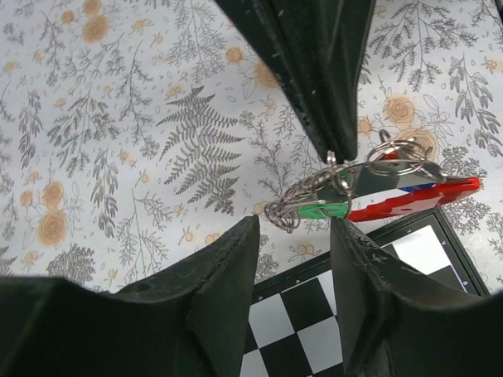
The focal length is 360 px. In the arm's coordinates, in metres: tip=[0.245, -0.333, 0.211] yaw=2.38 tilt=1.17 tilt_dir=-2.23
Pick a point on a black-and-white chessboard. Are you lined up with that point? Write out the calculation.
Black-and-white chessboard: at (292, 343)
Spot straight below the gripper: (341, 259)
Gap right in the picture ≈ -0.042 m
Gap up in the picture ≈ -0.072 m
Picture right, in the arm's axes = (cos(yaw), sin(yaw)) = (cos(2.38), sin(2.38)) = (-0.724, 0.690)
Picture up, in the arm's axes = (-sin(yaw), cos(yaw)) = (-0.690, -0.724)
Move = gap right * picture right + gap up * picture up = -0.042 * (-0.724, 0.690) + (-0.072) * (-0.690, -0.724) = (0.080, 0.023) m
Goal = tip + move = (0.245, -0.333) + (0.080, 0.023) = (0.325, -0.310) m
Distance to move = sqrt(0.080^2 + 0.023^2) = 0.083 m
Lined up (within 0.02 m)? 0.083 >= 0.02, so no
